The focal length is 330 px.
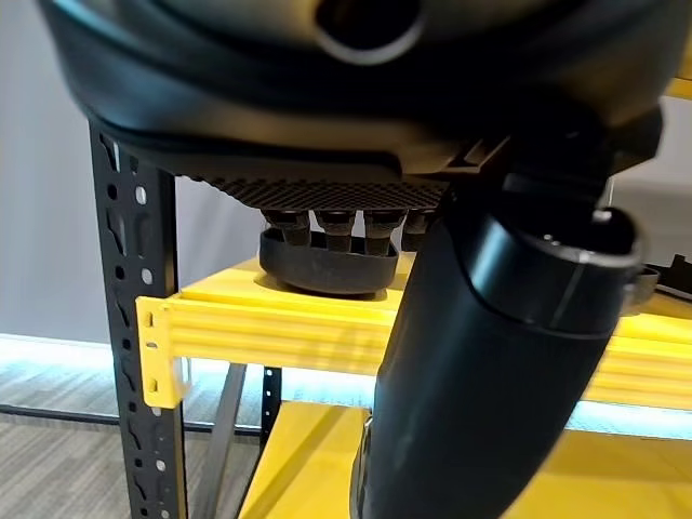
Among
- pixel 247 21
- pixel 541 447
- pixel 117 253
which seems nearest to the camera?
pixel 247 21

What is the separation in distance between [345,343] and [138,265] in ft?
0.605

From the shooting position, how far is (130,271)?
275mm

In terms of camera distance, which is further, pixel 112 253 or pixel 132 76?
pixel 112 253

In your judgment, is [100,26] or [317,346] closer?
[100,26]

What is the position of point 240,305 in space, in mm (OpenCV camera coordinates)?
(-110, 31, 299)

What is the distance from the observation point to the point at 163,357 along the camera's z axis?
286 mm

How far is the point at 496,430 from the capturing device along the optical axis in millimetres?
63

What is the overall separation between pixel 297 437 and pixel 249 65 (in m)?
0.869

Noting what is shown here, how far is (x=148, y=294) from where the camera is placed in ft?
0.912

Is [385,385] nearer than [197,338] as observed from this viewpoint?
Yes

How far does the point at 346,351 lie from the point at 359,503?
0.644 feet

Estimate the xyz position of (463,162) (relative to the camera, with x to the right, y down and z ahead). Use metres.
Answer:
(0.019, -0.020, 0.061)

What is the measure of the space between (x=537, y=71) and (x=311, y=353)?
0.270 meters

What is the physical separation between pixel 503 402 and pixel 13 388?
1451mm

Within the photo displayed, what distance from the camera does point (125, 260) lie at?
27.3 centimetres

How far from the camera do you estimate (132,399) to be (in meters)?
0.305

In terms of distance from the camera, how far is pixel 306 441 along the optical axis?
780 mm

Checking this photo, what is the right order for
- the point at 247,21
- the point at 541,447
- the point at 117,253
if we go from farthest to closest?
the point at 117,253
the point at 541,447
the point at 247,21

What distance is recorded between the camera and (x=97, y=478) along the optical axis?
0.718 meters

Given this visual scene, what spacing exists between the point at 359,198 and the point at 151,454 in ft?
1.227

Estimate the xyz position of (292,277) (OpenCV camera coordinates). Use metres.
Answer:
(-0.068, 0.005, 0.322)

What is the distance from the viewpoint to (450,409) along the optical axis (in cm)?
6.3
